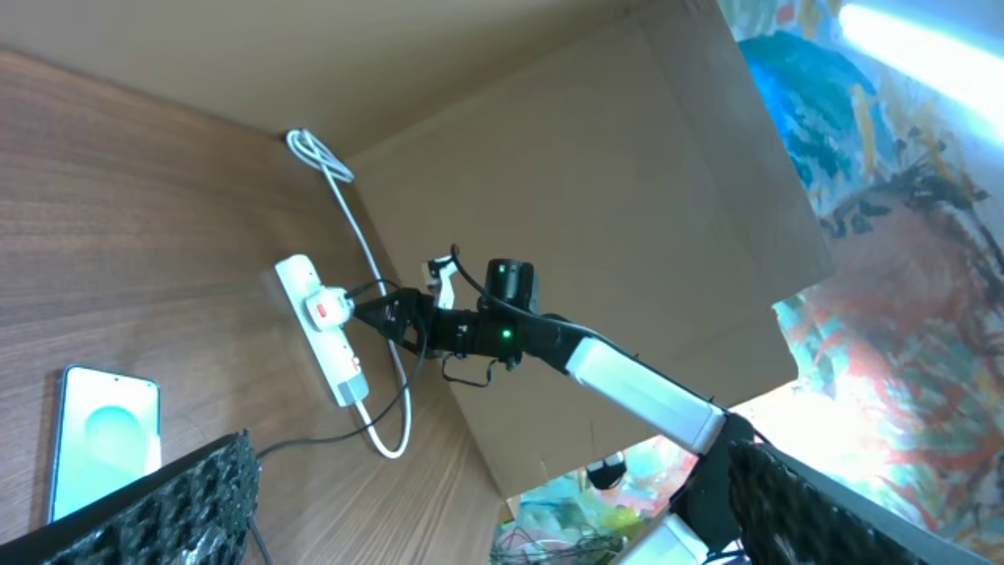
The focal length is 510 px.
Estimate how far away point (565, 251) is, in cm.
100.4
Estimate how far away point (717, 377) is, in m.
0.994
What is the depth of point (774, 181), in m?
0.945
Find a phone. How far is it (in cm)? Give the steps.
Position in the image: (110, 402)
Endpoints: (55, 443), (160, 452)
Size in pixels = √((160 - 55)² + (452 - 443)²) = 105 px
True size ≈ 6.7 cm
Depth = focal length × true size / size in pixels = 510 × 6.7 / 105 = 32.5 cm
